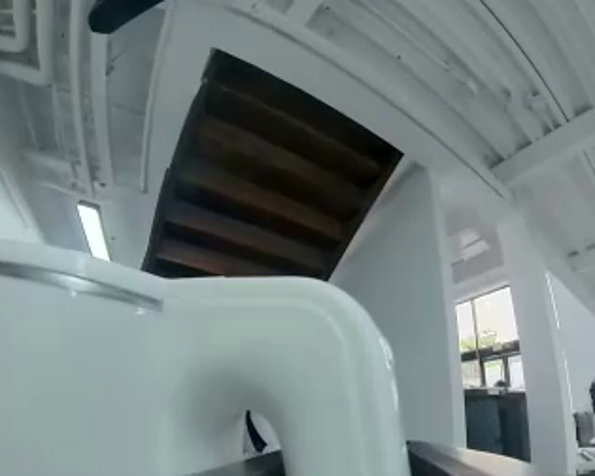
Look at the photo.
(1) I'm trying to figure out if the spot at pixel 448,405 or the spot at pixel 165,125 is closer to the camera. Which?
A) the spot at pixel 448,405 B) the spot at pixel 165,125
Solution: A
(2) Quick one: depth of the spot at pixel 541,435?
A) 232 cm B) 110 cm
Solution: B
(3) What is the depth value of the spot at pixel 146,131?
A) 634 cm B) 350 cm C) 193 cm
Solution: C
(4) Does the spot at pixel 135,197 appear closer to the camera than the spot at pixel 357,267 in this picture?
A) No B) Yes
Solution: A
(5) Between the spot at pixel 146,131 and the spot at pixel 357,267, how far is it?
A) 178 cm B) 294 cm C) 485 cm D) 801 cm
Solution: A
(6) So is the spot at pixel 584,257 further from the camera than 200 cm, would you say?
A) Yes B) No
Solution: A
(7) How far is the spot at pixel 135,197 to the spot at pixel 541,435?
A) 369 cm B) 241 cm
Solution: A
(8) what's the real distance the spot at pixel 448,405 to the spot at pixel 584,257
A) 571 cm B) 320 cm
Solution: B
